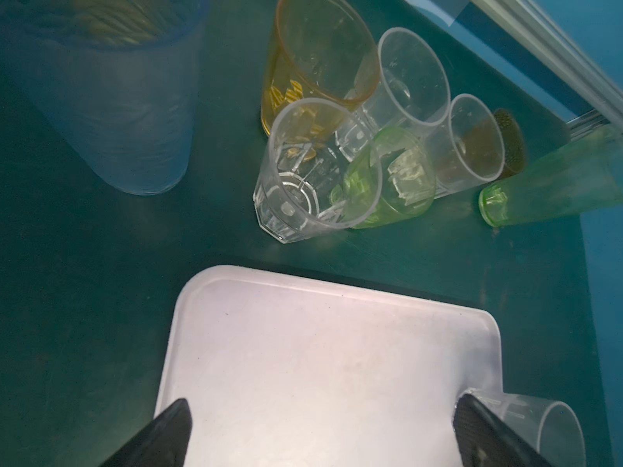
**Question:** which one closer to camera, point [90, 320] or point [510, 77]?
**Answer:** point [90, 320]

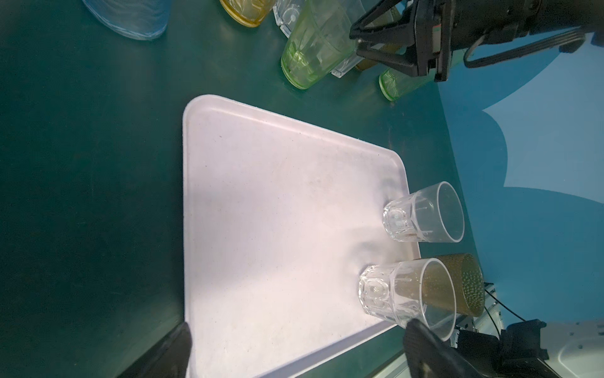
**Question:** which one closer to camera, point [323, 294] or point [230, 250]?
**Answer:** point [230, 250]

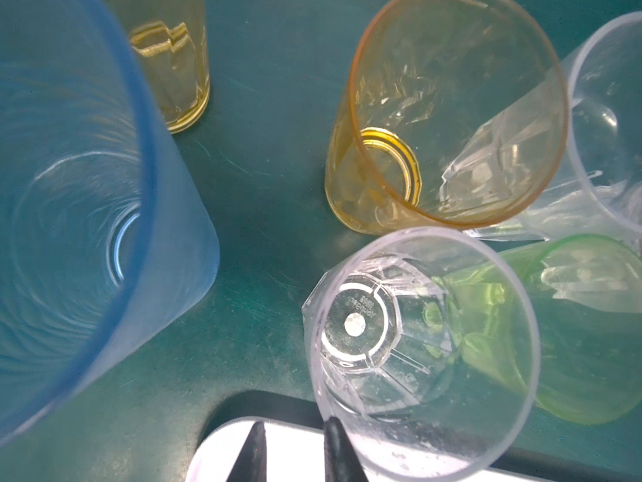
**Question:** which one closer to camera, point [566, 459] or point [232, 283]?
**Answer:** point [232, 283]

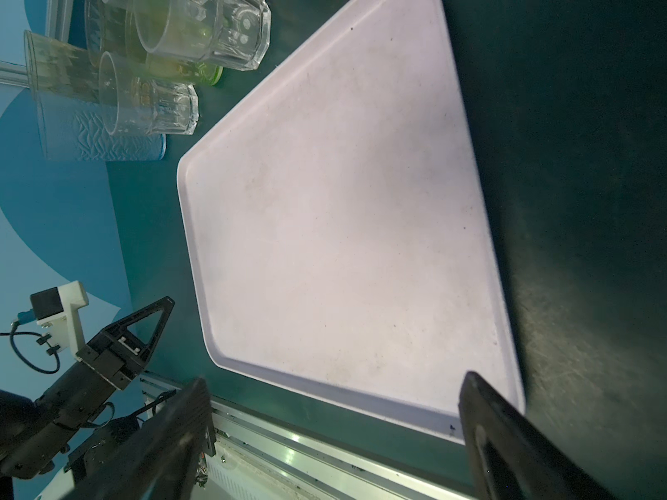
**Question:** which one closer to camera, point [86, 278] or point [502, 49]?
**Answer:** point [502, 49]

